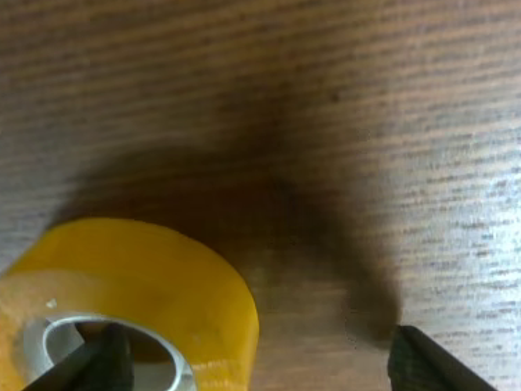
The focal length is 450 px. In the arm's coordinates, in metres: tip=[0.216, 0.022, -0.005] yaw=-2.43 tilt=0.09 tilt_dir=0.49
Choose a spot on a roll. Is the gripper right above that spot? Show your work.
Roll: pixel (108, 271)
Spot straight below the gripper: (262, 345)
Gap right in the picture ~ -0.026 m
Gap up in the picture ~ 0.024 m
Picture right, in the arm's axes = (cos(yaw), sin(yaw)) = (cos(-2.43), sin(-2.43)) = (-0.757, -0.653)
Picture up, in the arm's axes = (-sin(yaw), cos(yaw)) = (0.653, -0.757)
Move = gap right * picture right + gap up * picture up = -0.026 * (-0.757, -0.653) + 0.024 * (0.653, -0.757) = (0.035, -0.001) m
Target = tip + move = (0.216, 0.022) + (0.035, -0.001) = (0.251, 0.021) m
Distance to move = sqrt(0.035**2 + (-0.001)**2) = 0.035 m
Lined up (within 0.02 m)? 0.035 >= 0.02, so no
